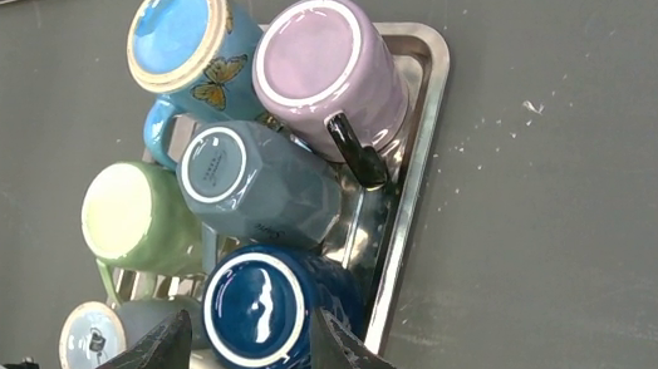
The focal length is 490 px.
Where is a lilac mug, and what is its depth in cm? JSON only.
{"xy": [328, 79], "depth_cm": 29.6}
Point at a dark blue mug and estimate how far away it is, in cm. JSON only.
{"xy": [266, 290], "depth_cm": 30.0}
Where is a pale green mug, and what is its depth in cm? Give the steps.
Position in the image: (141, 227)
Edge pixels: (119, 163), (157, 274)
Span in pixels = sqrt((157 - 119)^2 + (274 - 163)^2) = 117 px
True span: about 8.8 cm
Distance = focal length * true span / span in pixels = 490 * 8.8 / 117 = 36.9 cm
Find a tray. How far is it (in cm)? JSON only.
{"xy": [367, 240], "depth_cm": 36.0}
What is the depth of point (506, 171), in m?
0.321
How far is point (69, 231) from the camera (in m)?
0.520
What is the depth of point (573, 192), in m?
0.301
